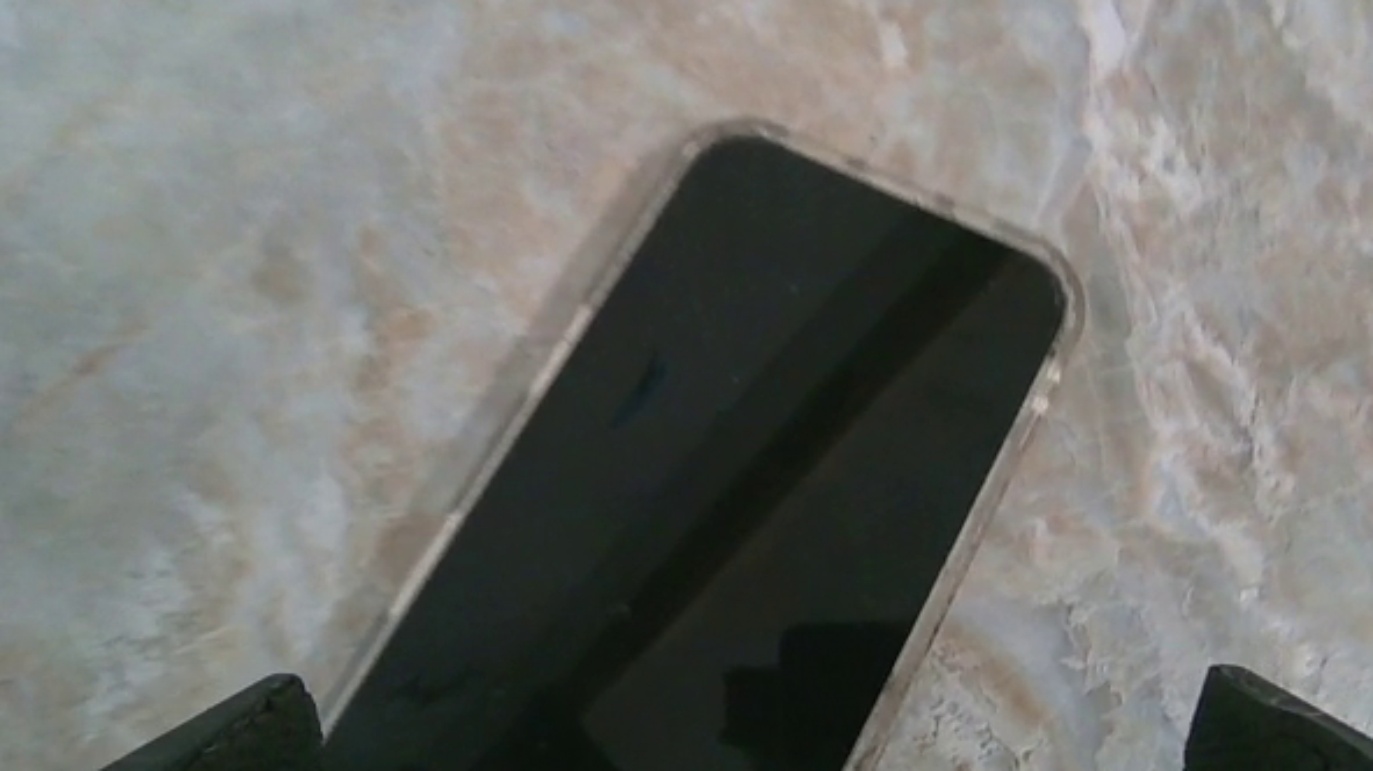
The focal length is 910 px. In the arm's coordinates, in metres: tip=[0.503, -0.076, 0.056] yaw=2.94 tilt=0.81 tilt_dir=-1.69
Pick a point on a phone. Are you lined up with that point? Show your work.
Phone: pixel (591, 748)
Going straight down, the gripper lands at: (776, 723)
Gap right in the picture ≈ -0.028 m
Gap up in the picture ≈ -0.004 m
Picture right, in the arm's axes = (cos(yaw), sin(yaw)) = (cos(2.94), sin(2.94)) = (-0.980, 0.200)
Picture up, in the arm's axes = (-sin(yaw), cos(yaw)) = (-0.200, -0.980)
Move = gap right · picture right + gap up · picture up = -0.028 · (-0.980, 0.200) + (-0.004) · (-0.200, -0.980) = (0.028, -0.002) m
Goal = tip + move = (0.503, -0.076) + (0.028, -0.002) = (0.531, -0.078) m
Length of the move = √(0.028² + (-0.002)²) = 0.028 m
Lined up (within 0.02 m)? 0.028 ≥ 0.02, so no
